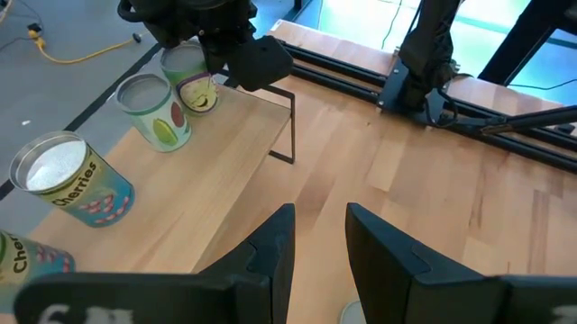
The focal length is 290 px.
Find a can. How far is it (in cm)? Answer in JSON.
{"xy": [59, 170], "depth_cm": 27.5}
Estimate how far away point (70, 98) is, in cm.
181.4
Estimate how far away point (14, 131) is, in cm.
167.6
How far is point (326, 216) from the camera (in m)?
0.504
